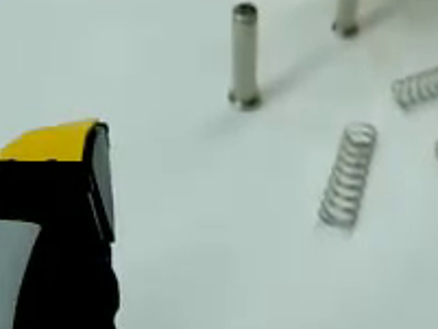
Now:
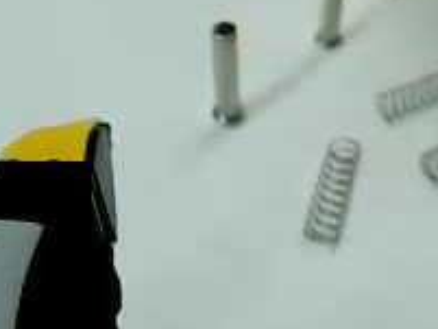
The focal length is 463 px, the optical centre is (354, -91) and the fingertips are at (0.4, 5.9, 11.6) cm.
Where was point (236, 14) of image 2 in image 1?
out of view
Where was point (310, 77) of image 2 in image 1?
[326, 64]
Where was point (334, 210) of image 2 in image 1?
[350, 194]
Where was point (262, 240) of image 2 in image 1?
[276, 226]
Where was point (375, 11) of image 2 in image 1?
[393, 1]
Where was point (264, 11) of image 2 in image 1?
out of view
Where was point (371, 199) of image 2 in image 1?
[386, 185]
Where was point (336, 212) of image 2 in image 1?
[352, 196]
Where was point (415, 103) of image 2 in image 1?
[430, 91]
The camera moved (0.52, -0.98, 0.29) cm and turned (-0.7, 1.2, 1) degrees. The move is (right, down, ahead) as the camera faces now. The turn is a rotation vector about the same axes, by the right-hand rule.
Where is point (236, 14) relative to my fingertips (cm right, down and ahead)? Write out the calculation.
Match in image 1: out of view, so can't triangulate
Depth: about 29.6 cm
Right of the camera: about -7.9 cm
Down from the camera: about 7.0 cm
From the fingertips = (right, down, depth) - fingertips = (-7.9, 7.0, 29.6) - (0.4, 5.9, 11.6) = (-8.3, 1.1, 18.0) cm
If I closed now, would that point be between the fingertips? no
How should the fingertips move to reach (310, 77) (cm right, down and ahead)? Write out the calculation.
Match in image 1: (326, 64)
Lens distortion: too large to triangulate
Depth: about 25.2 cm
Right of the camera: about -2.5 cm
Down from the camera: about 9.6 cm
From the fingertips = (right, down, depth) - fingertips = (-2.5, 9.6, 25.2) - (0.4, 5.9, 11.6) = (-2.9, 3.7, 13.6) cm
If I closed now, would that point be between the fingertips? no
